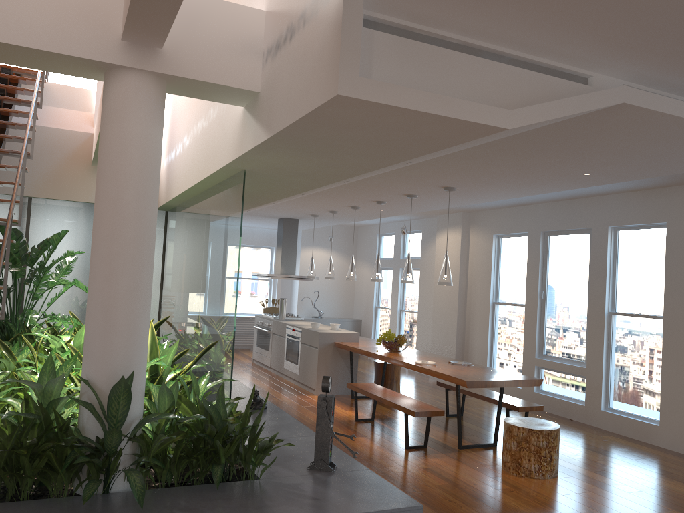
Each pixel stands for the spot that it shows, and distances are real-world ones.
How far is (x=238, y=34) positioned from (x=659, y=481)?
188 inches

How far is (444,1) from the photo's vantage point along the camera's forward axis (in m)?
2.46

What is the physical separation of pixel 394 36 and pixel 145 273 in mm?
1763

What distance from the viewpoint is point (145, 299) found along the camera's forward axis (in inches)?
126

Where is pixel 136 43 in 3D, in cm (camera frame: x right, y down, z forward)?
(-108, -112, 311)

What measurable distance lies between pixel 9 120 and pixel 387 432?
495 centimetres

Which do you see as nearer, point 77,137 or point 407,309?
point 77,137

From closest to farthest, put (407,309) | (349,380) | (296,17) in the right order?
(296,17) < (349,380) < (407,309)

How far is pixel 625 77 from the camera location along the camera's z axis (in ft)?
10.5

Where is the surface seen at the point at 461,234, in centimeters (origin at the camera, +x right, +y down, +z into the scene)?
(188, -34, 929)

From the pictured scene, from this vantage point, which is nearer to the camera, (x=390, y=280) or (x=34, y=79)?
(x=34, y=79)

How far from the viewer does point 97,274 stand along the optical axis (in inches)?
122

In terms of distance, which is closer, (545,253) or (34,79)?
(34,79)

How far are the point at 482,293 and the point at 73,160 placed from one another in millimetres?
5851

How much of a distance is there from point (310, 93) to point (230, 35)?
0.99m

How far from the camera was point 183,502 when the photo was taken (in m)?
2.96

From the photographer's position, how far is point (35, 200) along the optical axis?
22.3 feet

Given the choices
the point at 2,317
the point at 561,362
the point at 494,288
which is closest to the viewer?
the point at 2,317

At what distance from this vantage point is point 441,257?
9.74 metres

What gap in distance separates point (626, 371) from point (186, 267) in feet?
16.2

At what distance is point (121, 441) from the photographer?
309cm

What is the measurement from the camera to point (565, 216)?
296 inches

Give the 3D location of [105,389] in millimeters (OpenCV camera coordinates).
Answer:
(-1223, 688, 3060)
